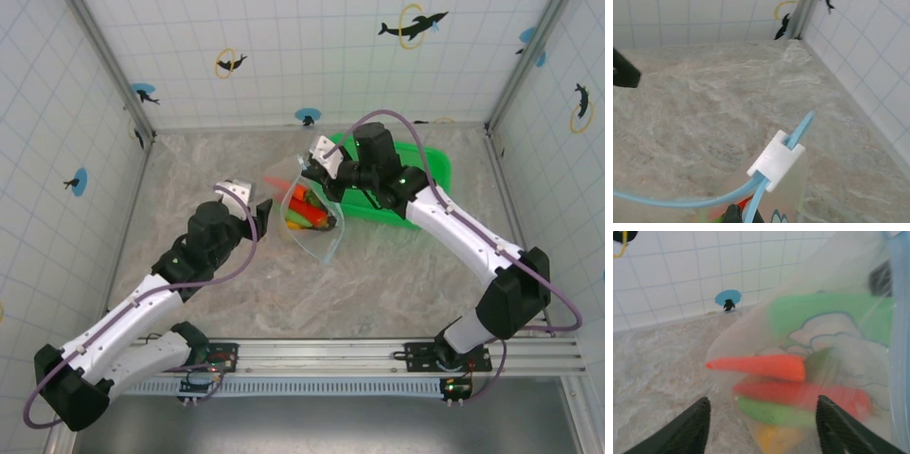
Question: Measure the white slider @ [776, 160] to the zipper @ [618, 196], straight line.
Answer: Close to 351 mm.

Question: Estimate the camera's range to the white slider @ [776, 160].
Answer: The depth is 88 mm.

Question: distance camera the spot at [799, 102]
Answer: The spot at [799, 102] sits about 596 mm away.

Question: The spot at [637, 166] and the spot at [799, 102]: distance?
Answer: ~353 mm

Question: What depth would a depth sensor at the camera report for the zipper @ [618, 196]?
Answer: Estimated at 352 mm.

